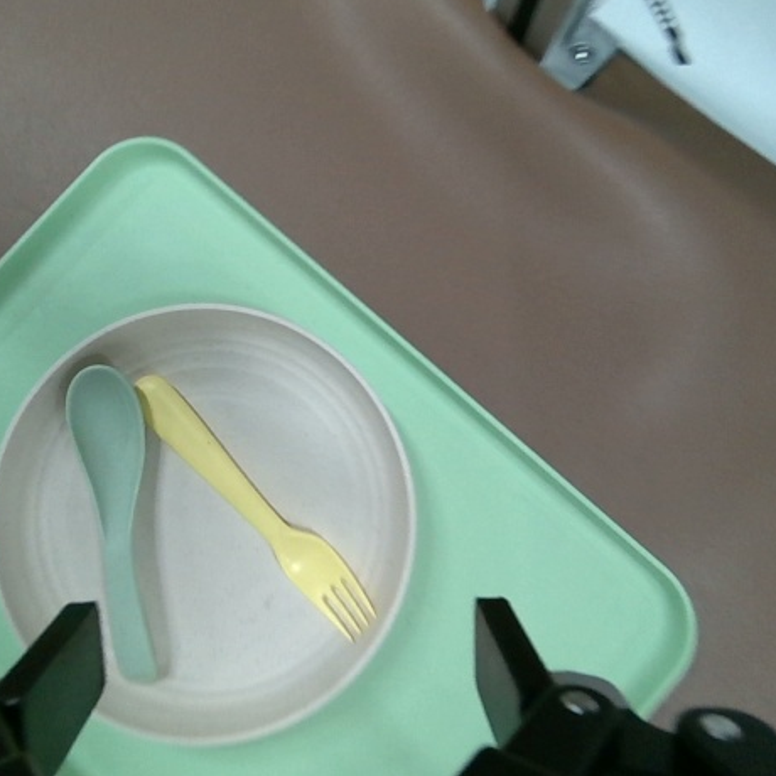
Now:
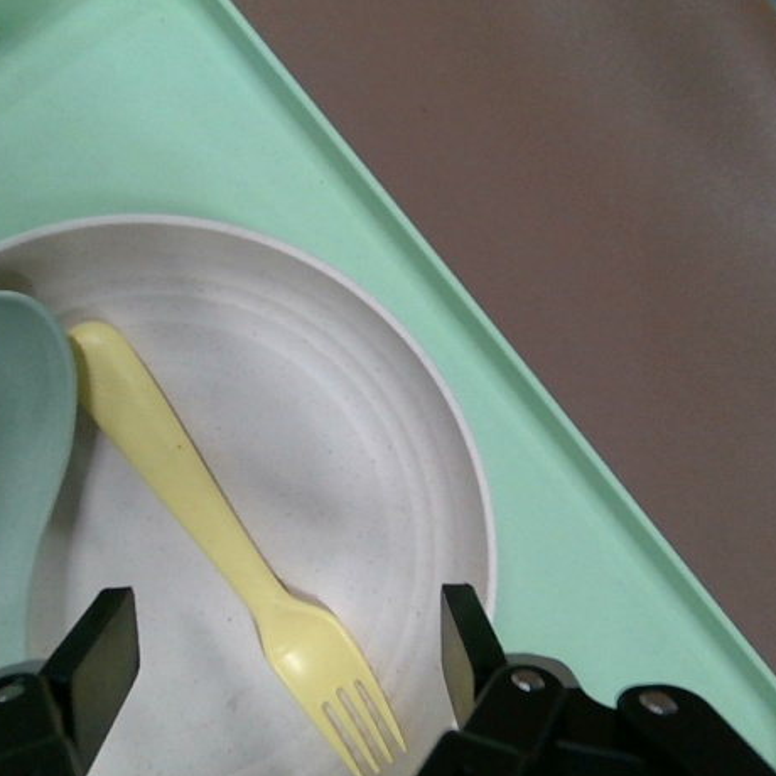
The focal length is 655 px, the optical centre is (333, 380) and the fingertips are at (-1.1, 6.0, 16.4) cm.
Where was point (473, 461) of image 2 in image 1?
[392, 433]
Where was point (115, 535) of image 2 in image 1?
[179, 503]
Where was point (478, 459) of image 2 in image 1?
[395, 432]
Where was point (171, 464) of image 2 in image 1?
[205, 455]
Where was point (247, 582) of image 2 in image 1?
[263, 523]
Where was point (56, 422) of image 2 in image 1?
[135, 439]
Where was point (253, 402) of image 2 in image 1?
[252, 409]
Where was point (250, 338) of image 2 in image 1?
[245, 370]
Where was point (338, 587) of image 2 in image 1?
[323, 520]
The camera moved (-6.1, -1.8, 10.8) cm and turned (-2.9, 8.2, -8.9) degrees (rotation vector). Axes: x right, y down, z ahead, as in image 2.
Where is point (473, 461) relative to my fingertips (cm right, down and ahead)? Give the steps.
Match in image 1: (392, 433)
Lens distortion: small
Without the rotation = (392, 433) rotated by (2.9, -8.2, 8.9) degrees = (292, 401)
Shift in x = 292 - 473 = -181 px
Pixels from centre = 292 - 333 = -41 px
Depth = (focal length * move right - pixels from centre * move ahead) / shift = (655 * (-6.1) - (-41) * 10.8) / (-181) = (-3995.5 - (-442.8)) / (-181) = -3552.7 / (-181) = 19.6 cm
Right of the camera = (x - centre x) * depth / focal length = (473 - 333) * 19.6 / 655 = 4.2 cm
Down from the camera = (y - centre y) * depth / focal length = (461 - 380) * 19.6 / 655 = 2.4 cm
From the fingertips = (right, down, depth) - fingertips = (4.2, 2.4, 19.6) - (-1.1, 6.0, 16.4) = (5.3, -3.6, 3.2) cm
Would closing now pinch that exact spot? no
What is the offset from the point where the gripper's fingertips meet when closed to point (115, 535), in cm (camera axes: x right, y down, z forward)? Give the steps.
Match in image 1: (179, 503)
Lens distortion: small
Without the rotation = (179, 503) rotated by (2.9, -8.2, 8.9) degrees = (62, 440)
Shift in y = 440 - 535 = -95 px
Pixels from centre = 440 - 380 = 60 px
Depth = (focal length * move down - pixels from centre * move ahead) / shift = (655 * (-1.8) - 60 * 10.8) / (-95) = (-1179 - 648) / (-95) = -1827 / (-95) = 19.2 cm
Right of the camera = (x - centre x) * depth / focal length = (115 - 333) * 19.2 / 655 = -6.4 cm
Down from the camera = (y - centre y) * depth / focal length = (535 - 380) * 19.2 / 655 = 4.5 cm
From the fingertips = (right, down, depth) - fingertips = (-6.4, 4.5, 19.2) - (-1.1, 6.0, 16.4) = (-5.3, -1.5, 2.8) cm
Would closing now pinch that exact spot? no
